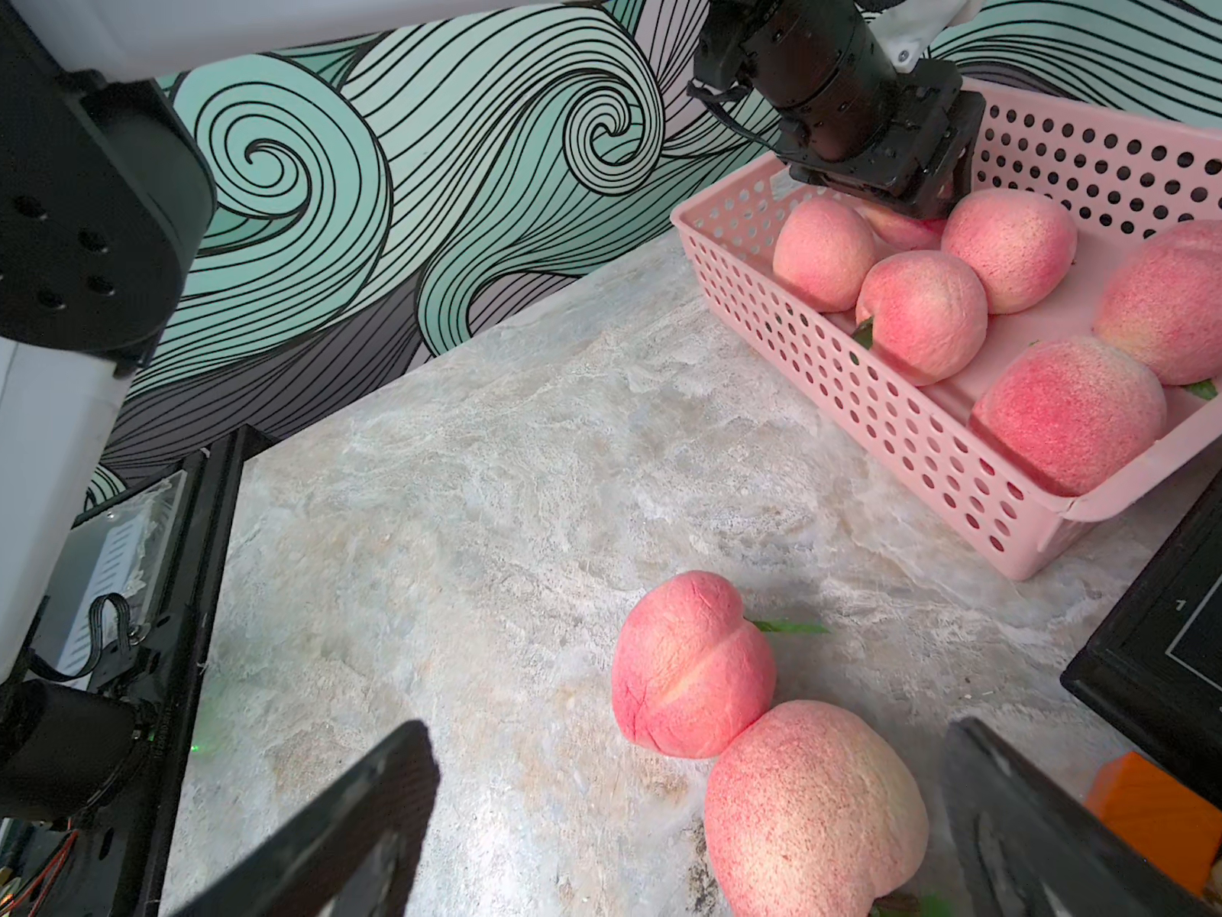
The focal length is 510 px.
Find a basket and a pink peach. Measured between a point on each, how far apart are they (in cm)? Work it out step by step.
Basket: pixel (1139, 173), depth: about 33.3 cm
Pink peach: pixel (1012, 234), depth: about 31.4 cm
Difference across the image: about 10.6 cm
Depth difference = 33.3 - 31.4 = 1.9 cm
Distance = sqrt(difference across the image^2 + depth difference^2) = sqrt(10.6^2 + 1.9^2) = 10.8 cm
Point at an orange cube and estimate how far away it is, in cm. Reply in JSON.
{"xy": [1155, 813], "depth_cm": 18.0}
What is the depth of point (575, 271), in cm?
60.0
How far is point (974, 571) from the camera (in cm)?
27.1
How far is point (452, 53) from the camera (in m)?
0.44
